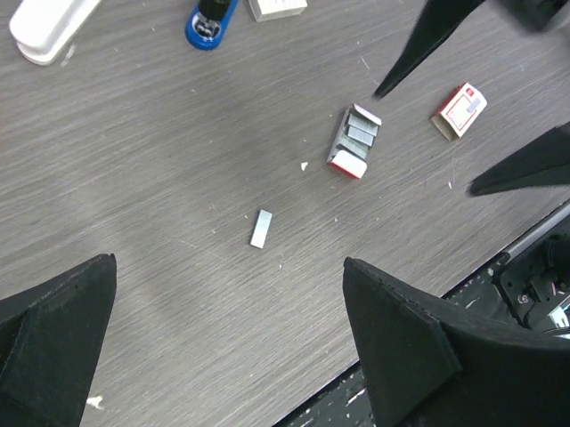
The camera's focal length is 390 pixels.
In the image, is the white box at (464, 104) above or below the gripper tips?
above
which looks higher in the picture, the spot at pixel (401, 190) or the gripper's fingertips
the spot at pixel (401, 190)
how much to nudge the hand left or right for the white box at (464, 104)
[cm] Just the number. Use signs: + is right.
+26.9
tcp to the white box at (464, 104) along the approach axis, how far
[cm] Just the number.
30.2
